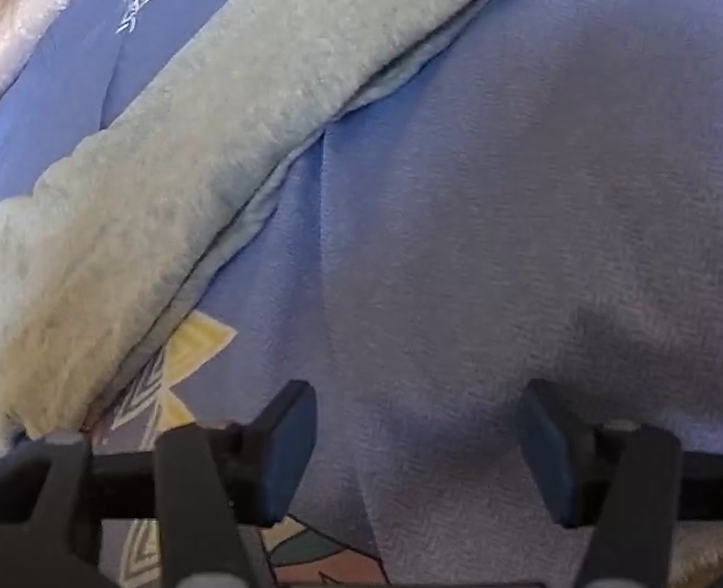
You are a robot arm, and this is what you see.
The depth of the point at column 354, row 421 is 7.1 inches.
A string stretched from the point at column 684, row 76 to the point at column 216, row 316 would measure 6.9 inches.
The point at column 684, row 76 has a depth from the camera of 5.6 inches.
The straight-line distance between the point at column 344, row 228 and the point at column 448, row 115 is 1.8 inches.
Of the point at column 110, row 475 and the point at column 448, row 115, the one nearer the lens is the point at column 110, row 475.
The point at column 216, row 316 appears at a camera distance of 9.6 inches.
